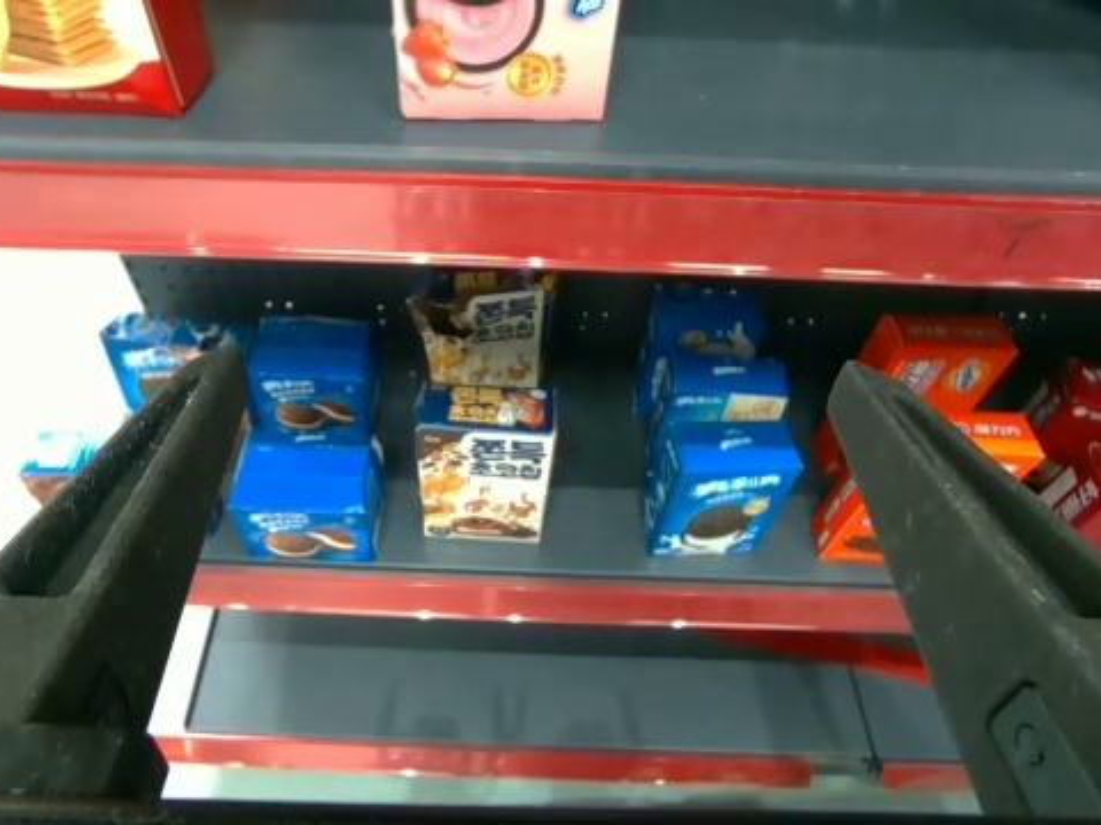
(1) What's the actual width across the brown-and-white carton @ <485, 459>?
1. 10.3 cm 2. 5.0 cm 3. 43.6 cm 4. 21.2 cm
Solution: 1.
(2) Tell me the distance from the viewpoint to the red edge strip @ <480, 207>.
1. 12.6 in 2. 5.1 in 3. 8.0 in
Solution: 1.
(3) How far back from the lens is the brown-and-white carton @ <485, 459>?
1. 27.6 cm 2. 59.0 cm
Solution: 2.
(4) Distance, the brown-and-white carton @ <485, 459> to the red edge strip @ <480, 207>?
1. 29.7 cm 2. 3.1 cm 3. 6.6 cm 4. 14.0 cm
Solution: 1.
